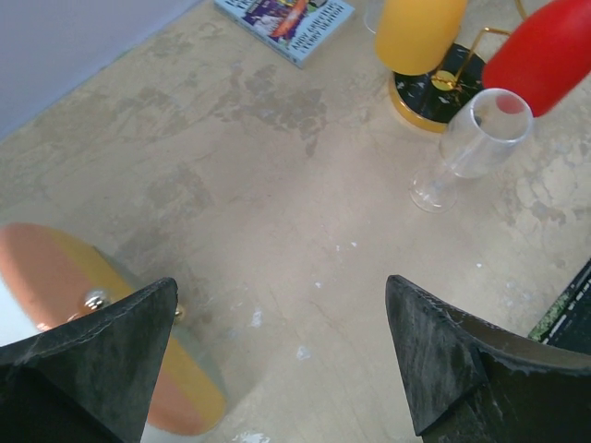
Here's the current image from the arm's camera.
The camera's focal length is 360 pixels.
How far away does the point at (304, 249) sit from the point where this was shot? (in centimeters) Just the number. 47.2
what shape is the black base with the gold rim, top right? round, like a disc
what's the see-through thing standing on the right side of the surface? It's a clear, empty drinking glass.
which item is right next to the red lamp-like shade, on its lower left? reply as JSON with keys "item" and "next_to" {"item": "clear glass", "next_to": "red shade"}
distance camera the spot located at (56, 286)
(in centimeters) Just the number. 23.2
